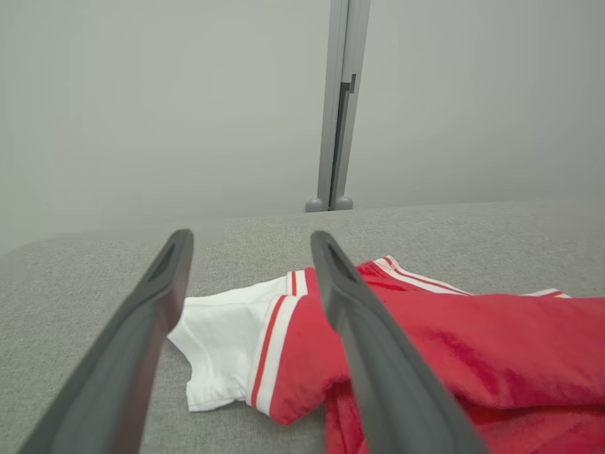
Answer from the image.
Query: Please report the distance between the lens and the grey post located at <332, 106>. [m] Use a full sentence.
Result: Seen from the camera, the grey post located at <332, 106> lies at a depth of 0.623 m.
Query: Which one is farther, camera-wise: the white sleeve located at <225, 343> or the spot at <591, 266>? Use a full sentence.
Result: In this photo, of the white sleeve located at <225, 343> and the spot at <591, 266>, the more distant one is the spot at <591, 266>.
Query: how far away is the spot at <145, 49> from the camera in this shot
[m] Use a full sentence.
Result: The distance between the lens and the spot at <145, 49> is 0.508 m.
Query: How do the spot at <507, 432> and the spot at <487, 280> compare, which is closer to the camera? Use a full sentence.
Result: Measured from the camera, the closer of the spot at <507, 432> and the spot at <487, 280> is the spot at <507, 432>.
